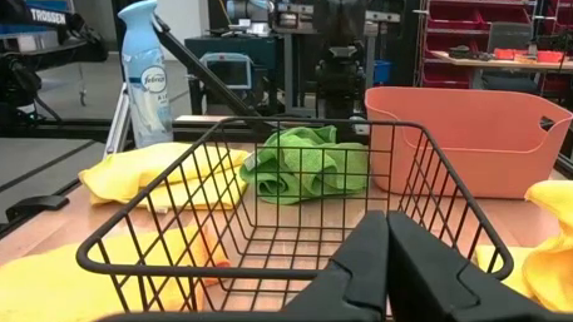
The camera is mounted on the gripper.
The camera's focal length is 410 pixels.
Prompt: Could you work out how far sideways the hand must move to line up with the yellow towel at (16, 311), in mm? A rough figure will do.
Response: Left by 242mm.

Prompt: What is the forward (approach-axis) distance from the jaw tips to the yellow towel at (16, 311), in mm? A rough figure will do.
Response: 129mm.

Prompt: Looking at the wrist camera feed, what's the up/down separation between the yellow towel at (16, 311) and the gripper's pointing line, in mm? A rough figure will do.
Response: Down by 144mm.

